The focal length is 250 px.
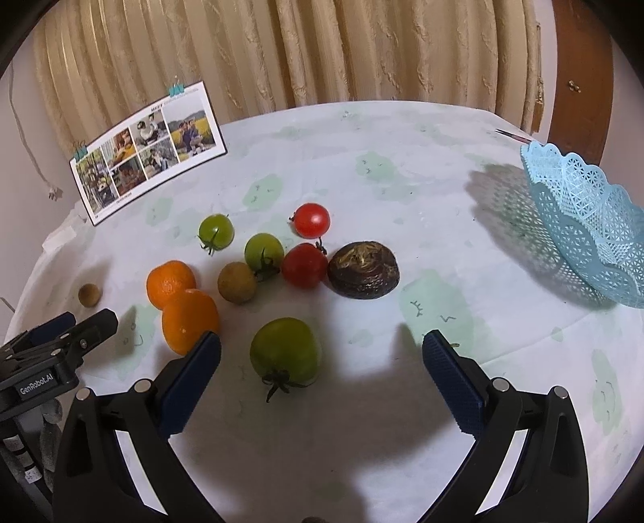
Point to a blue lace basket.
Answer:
(583, 225)

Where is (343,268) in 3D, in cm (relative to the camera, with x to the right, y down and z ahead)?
(1.4, 0.3, 14.0)

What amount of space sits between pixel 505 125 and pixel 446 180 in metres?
0.357

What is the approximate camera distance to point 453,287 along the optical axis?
14.0 cm

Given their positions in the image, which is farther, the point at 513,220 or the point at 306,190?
the point at 306,190

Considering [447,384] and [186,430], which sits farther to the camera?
[186,430]

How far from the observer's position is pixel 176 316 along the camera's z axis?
122mm

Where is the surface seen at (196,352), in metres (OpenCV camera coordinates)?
(-0.052, 0.038, 0.091)

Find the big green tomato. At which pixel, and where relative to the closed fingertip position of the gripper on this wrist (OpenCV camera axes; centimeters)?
[285,354], offset (-1.6, 0.3, -2.7)

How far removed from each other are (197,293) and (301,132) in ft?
1.073

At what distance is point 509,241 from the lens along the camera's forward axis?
0.155 metres

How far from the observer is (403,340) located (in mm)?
125

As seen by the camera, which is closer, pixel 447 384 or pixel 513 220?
pixel 447 384

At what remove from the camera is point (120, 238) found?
0.840 feet

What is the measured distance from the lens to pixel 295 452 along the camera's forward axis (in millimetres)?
94

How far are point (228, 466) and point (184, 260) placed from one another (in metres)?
0.171

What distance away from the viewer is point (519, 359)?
0.325ft

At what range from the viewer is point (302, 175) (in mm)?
260

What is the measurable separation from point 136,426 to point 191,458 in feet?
0.274
